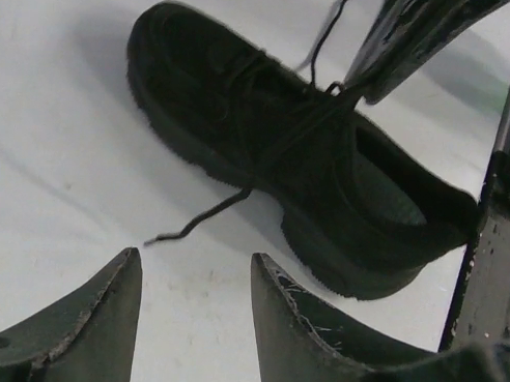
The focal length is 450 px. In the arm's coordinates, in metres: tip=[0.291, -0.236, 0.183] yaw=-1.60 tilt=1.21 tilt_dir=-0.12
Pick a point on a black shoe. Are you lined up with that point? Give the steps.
Black shoe: at (277, 136)
Going straight down, the gripper lands at: (137, 312)
Error right in the picture ≈ 0.077 m
Error up in the picture ≈ 0.104 m
Picture right, in the arm's axes = (cos(yaw), sin(yaw)) = (cos(-1.60), sin(-1.60)) = (-0.029, -1.000)
Picture up, in the arm's axes = (-sin(yaw), cos(yaw)) = (1.000, -0.029)
Move = error right × picture right + error up × picture up = 0.077 × (-0.029, -1.000) + 0.104 × (1.000, -0.029) = (0.102, -0.080) m
New position = tip + move = (0.291, -0.236) + (0.102, -0.080) = (0.393, -0.316) m
Length of the move = √(0.102² + (-0.080)²) = 0.130 m
Lined up (within 0.02 m)? 0.130 ≥ 0.02, so no
